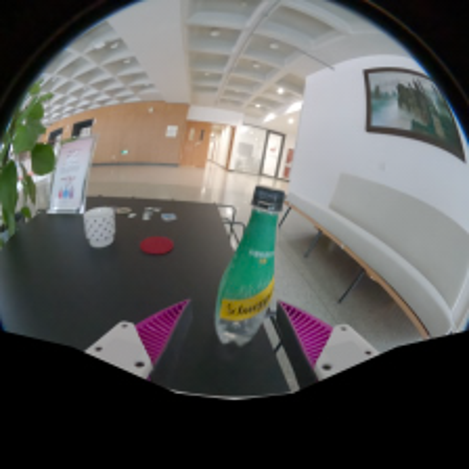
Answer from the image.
From the camera's view, which side of the white cup should you push, right or left, to slide it toward the green plastic bottle seen at (252, 269)? -> left
Would lifting the red coaster seen at (155, 246) straight up in the picture leave it on the right side of the image? -> no
If the white cup shifted slightly left in the frame, would the horizontal distance between the white cup and the green plastic bottle seen at (252, 269) shrink? -> no
If a point cloud filter discards everything nearer than a cutoff distance, which of the green plastic bottle seen at (252, 269) or the white cup could survive while the other is cut? -> the white cup
